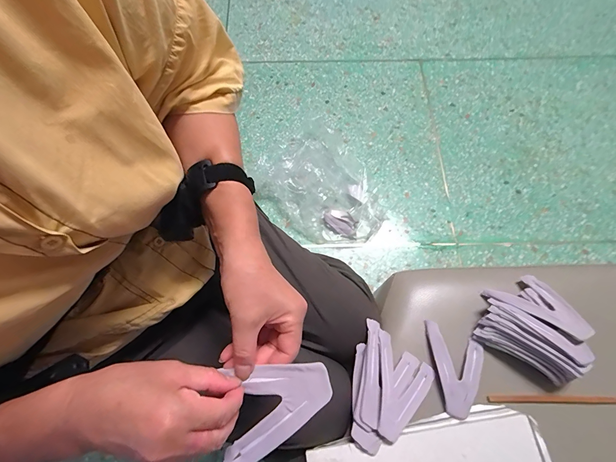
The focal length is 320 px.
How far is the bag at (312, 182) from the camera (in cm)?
94.8
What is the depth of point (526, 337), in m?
0.42
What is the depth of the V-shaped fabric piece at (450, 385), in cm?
45.5
